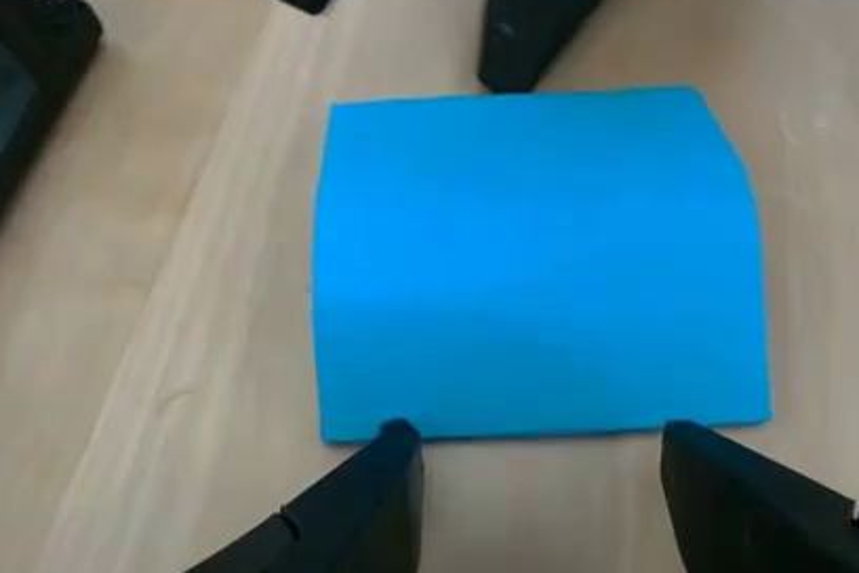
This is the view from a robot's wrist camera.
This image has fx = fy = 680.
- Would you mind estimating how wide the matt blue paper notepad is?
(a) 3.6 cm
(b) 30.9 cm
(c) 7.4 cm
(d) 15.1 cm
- (c)
